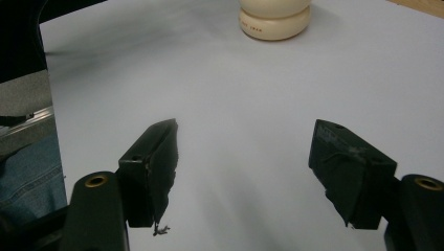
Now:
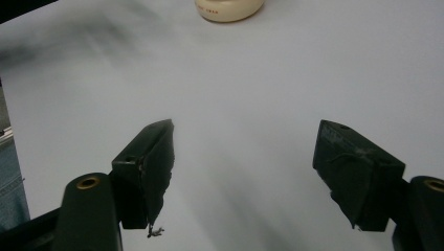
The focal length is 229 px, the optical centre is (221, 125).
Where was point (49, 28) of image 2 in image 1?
[94, 29]
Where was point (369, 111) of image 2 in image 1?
[418, 153]
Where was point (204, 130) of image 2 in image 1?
[242, 151]
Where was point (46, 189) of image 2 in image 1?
hidden
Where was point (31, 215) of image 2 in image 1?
hidden
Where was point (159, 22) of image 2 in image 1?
[200, 33]
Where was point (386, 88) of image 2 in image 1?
[439, 130]
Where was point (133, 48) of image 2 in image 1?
[173, 57]
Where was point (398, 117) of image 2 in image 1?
out of view
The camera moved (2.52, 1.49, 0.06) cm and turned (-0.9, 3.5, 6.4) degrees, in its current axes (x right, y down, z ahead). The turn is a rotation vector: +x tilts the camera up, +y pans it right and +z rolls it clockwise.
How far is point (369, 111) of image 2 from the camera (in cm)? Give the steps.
Same point in image 1: (418, 153)
Lens distortion: small
Without the rotation = (418, 153) rotated by (0.9, -3.5, -6.4) degrees = (396, 128)
Disparity in x = 396 - 369 = 27 px
Pixels from centre = 396 - 221 = 175 px
Depth = (focal length * move right - pixels from centre * move ahead) / disparity = (229 * 2.52 - 175 * 0.06) / 27 = (577.08 - 10.5) / 27 = 566.58 / 27 = 21.0 cm
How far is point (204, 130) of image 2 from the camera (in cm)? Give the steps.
Same point in image 1: (242, 151)
Lens distortion: small
Without the rotation = (242, 151) rotated by (0.9, -3.5, -6.4) degrees = (231, 146)
Disparity in x = 231 - 204 = 27 px
Pixels from centre = 231 - 221 = 10 px
Depth = (focal length * move right - pixels from centre * move ahead) / disparity = (229 * 2.52 - 10 * 0.06) / 27 = (577.08 - 0.6) / 27 = 576.48 / 27 = 21.4 cm
